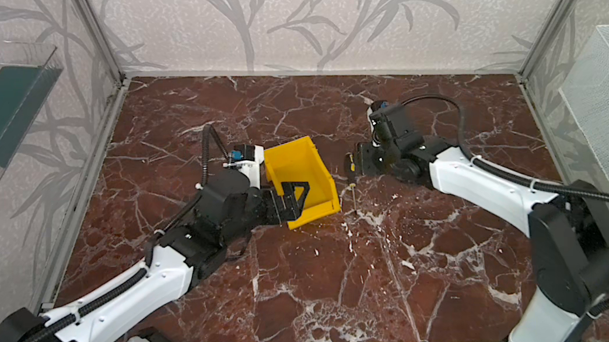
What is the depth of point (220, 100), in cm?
118.1
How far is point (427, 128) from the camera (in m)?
1.119
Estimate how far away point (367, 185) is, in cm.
100.8
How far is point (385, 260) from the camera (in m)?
0.894
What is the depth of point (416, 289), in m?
0.857
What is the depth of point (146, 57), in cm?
123.2
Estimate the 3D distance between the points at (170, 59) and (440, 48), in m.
0.777
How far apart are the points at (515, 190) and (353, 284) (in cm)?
44.3
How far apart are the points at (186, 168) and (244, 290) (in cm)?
33.1
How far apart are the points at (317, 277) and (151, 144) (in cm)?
52.3
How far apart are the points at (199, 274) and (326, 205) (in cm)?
38.2
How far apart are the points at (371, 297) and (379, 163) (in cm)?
27.2
